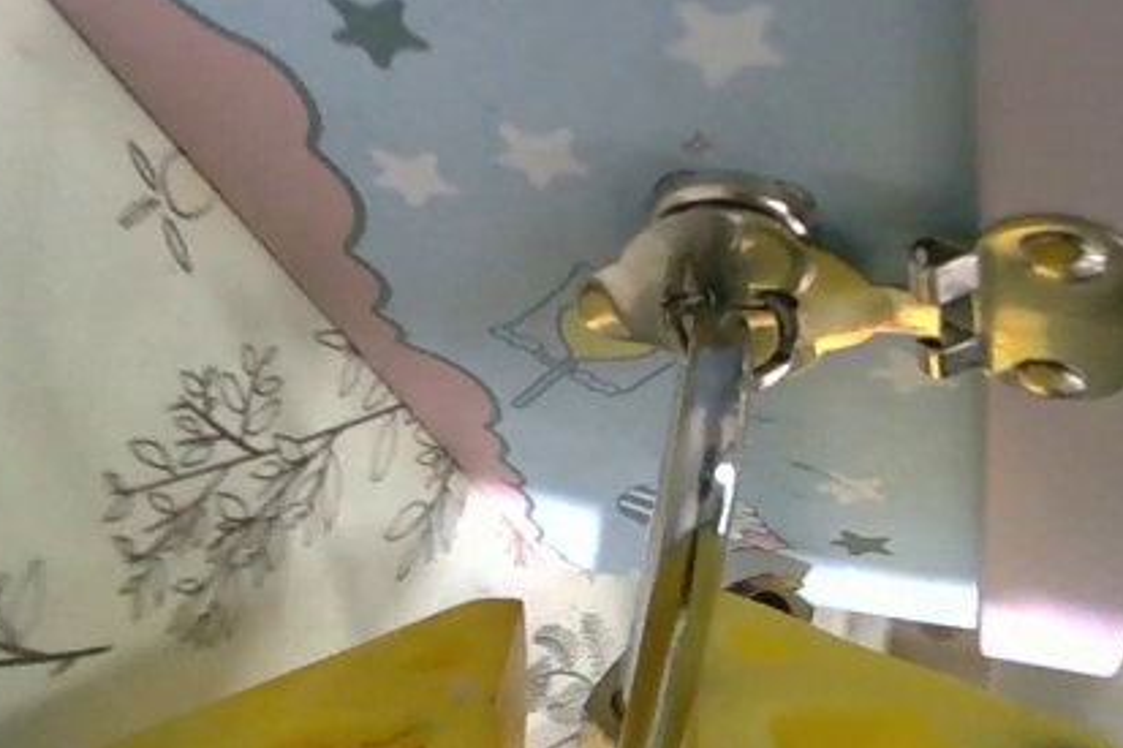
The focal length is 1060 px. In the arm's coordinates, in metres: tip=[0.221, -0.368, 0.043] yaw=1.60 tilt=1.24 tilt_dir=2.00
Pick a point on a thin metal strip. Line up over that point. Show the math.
Thin metal strip: at (683, 501)
Where the gripper would land: (324, 603)
Error right in the image ≈ -0.020 m, after correcting for the viewing angle (in raw pixels, the point is right of the landing spot)
Error up in the image ≈ 0.021 m
Image right, in the arm's axes = (cos(yaw), sin(yaw)) = (cos(1.60), sin(1.60)) = (-0.029, 1.000)
Image up, in the arm's axes = (-sin(yaw), cos(yaw)) = (-1.000, -0.029)
Move = error right · image right + error up · image up = -0.020 · (-0.029, 1.000) + 0.021 · (-1.000, -0.029) = (-0.020, -0.021) m
New position = tip + move = (0.221, -0.368) + (-0.020, -0.021) = (0.201, -0.389) m
Length of the move = √((-0.020)² + (-0.021)²) = 0.029 m
Already lined up (within 0.02 m)? 0.029 ≥ 0.02, so no
